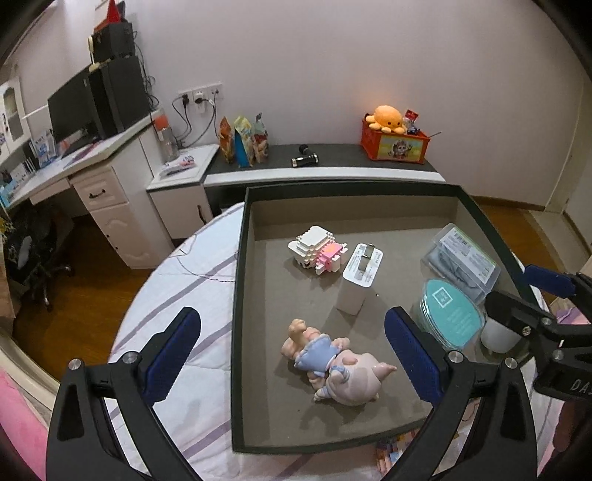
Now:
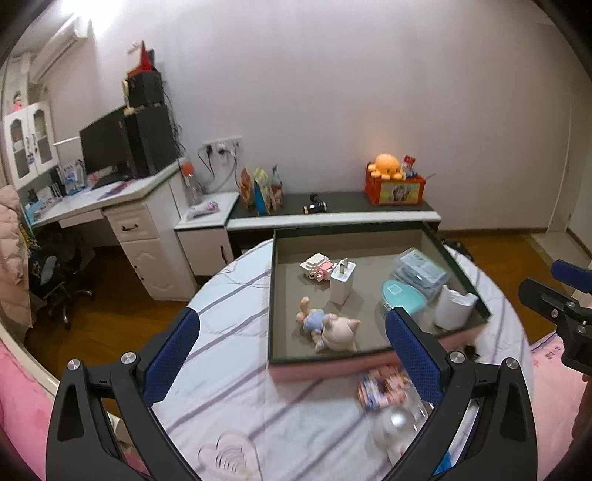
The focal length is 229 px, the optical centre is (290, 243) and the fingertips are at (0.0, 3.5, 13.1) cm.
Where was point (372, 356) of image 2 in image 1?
[409, 425]
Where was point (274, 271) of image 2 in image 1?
[244, 256]
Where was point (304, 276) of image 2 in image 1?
[295, 263]
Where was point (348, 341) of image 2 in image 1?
[371, 396]
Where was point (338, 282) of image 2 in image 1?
[355, 286]
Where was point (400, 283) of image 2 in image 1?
[444, 283]
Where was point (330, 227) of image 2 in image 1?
[326, 185]
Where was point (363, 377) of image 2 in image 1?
[388, 444]
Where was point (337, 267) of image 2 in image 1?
[355, 259]
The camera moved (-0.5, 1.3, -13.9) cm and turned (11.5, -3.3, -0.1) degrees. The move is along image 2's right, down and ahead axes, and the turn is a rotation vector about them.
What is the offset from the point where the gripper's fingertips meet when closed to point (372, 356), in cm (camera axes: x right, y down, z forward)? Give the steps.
Match in image 1: (409, 425)
Lens distortion: too large to triangulate
Depth by eye ≈ 19.8 cm
Right of the camera ≈ 8.2 cm
Down from the camera ≈ 11.2 cm
Offset = (right, down, depth) − fingertips = (8.2, 11.2, 19.8) − (0.0, 3.5, 13.1) = (8.2, 7.7, 6.7) cm
Is that point where the fingertips would close? no
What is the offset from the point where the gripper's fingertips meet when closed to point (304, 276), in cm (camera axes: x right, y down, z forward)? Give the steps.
Match in image 1: (295, 263)
Lens distortion: small
Without the rotation = (295, 263) rotated by (-11.5, 3.3, 0.1) degrees = (309, 311)
Parallax in y = 311 − 276 = 35 px
Pixels from centre = 311 − 243 = 68 px
Depth = (focal length × move down − pixels from centre × move ahead) / parallax = (229 × 1.3 − 68 × (-13.9)) / 35 = (297.7 − (-945.2)) / 35 = 1242.9 / 35 = 35.5 cm
Right of the camera = (x − centre x) × depth / focal length = (304 − 290) × 35.5 / 229 = 2.2 cm
Down from the camera = (y − centre y) × depth / focal length = (276 − 243) × 35.5 / 229 = 5.1 cm
Offset = (right, down, depth) − fingertips = (2.2, 5.1, 35.5) − (0.0, 3.5, 13.1) = (2.2, 1.6, 22.4) cm
Is that point where the fingertips would close? no
